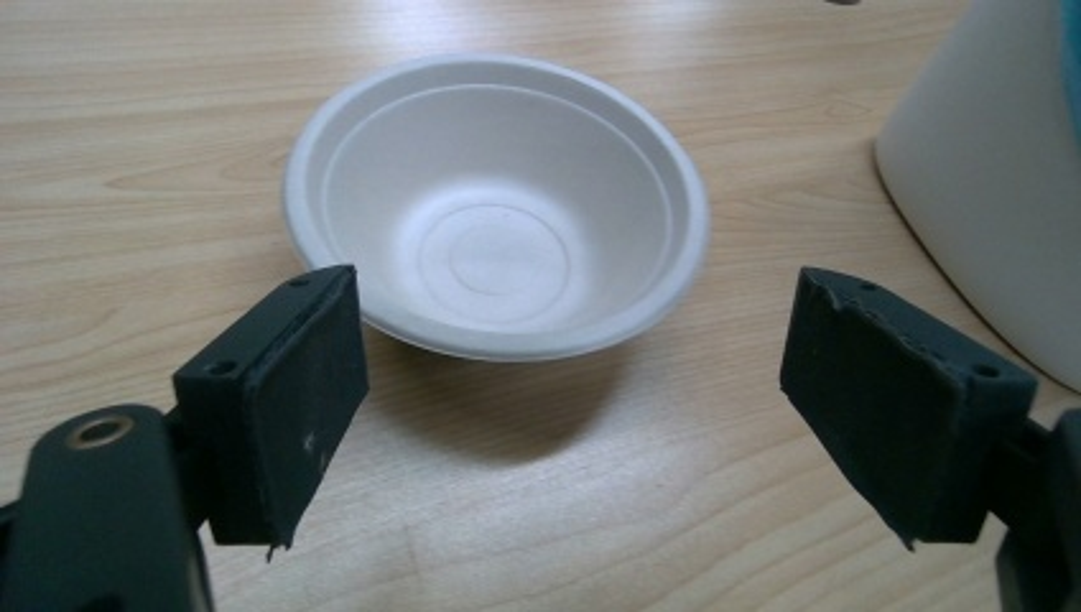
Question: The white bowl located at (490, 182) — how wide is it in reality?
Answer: 0.130 m

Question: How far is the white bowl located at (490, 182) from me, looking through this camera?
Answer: 0.229 m

